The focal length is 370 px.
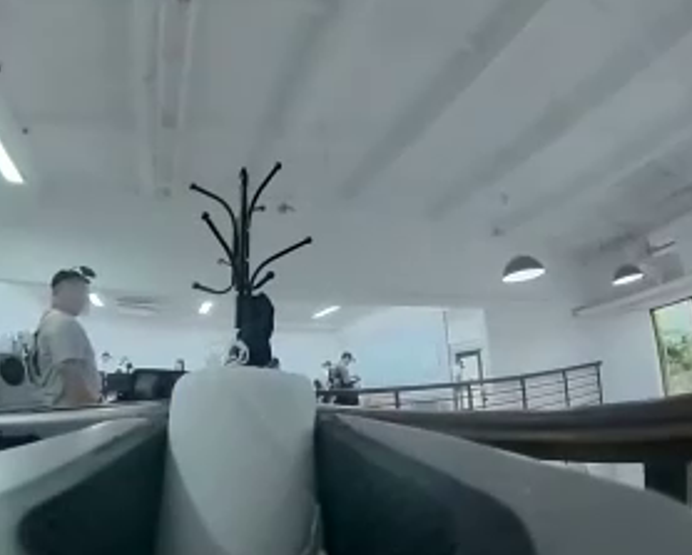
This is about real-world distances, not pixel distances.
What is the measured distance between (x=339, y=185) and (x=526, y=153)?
255.3cm

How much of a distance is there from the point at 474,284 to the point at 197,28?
5697 mm

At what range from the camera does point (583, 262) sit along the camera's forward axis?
8056 mm

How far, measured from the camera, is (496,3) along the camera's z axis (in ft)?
9.474

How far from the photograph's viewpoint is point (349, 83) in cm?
354.4

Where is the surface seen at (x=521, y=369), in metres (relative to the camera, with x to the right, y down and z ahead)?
(3.296, 1.714, 7.102)

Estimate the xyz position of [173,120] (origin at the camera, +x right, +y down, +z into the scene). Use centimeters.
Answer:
(-166.3, -156.7, 324.8)

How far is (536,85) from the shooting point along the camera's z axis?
3921mm

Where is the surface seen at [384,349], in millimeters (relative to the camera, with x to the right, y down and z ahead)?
(626, 1143, 6154)

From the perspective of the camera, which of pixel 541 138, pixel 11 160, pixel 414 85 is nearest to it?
pixel 11 160

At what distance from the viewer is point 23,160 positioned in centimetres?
309.3

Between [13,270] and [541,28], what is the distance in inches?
257.25

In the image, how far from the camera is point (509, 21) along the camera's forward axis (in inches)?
119.89

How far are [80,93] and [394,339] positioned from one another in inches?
217.18

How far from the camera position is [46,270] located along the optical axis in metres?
3.747

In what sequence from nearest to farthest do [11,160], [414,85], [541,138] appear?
[11,160] < [414,85] < [541,138]

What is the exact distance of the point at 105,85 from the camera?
267.9cm

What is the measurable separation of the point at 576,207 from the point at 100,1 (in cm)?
726.1

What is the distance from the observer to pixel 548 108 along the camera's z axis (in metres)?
4.279

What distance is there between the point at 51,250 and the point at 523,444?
201.44 inches

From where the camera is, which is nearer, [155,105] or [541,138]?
[155,105]

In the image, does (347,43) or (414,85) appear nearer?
(347,43)

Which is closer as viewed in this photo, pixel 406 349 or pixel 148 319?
pixel 148 319
